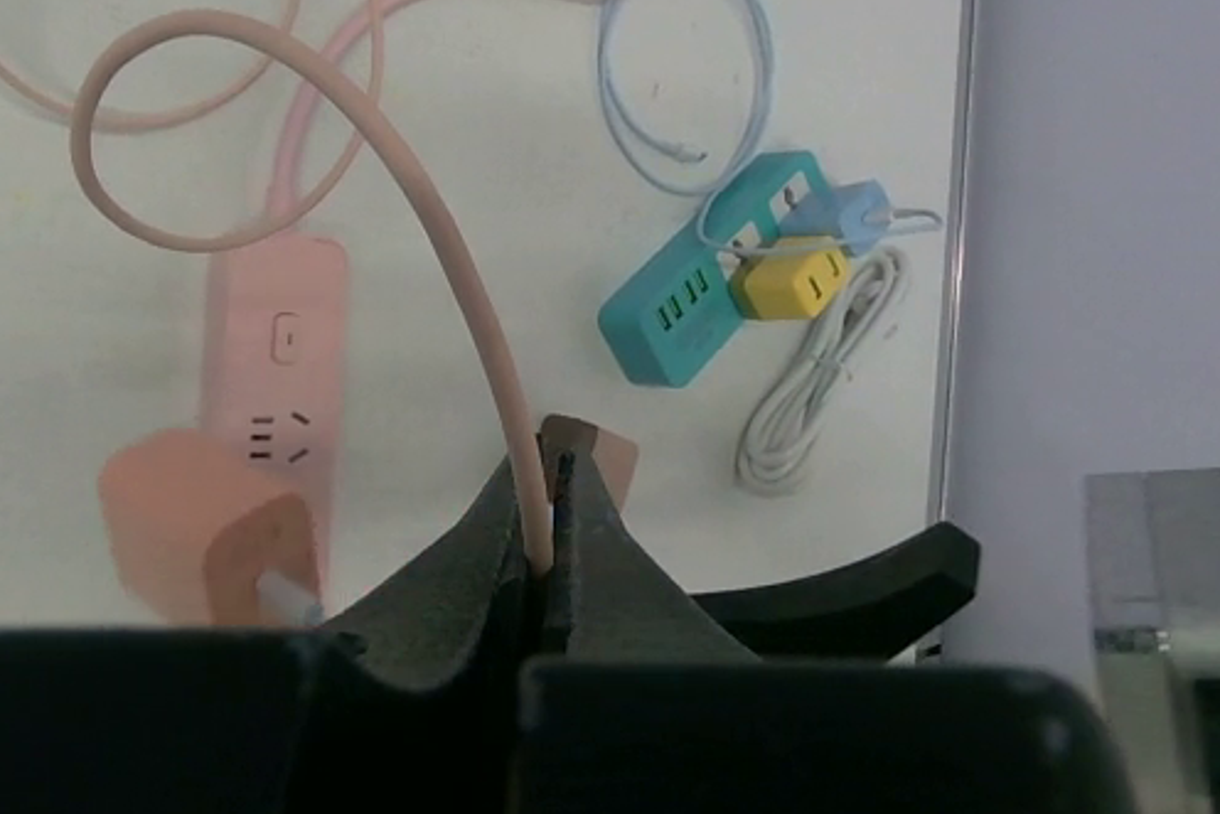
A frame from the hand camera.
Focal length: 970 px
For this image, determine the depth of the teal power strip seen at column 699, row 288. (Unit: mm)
The camera is 481 millimeters from the teal power strip seen at column 699, row 288.
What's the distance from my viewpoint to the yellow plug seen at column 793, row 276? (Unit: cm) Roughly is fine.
Around 46 centimeters.
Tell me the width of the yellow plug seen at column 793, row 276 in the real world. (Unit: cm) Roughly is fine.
My estimate is 6 centimeters.
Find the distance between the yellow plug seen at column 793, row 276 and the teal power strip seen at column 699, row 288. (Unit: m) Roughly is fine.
About 0.05 meters apart.
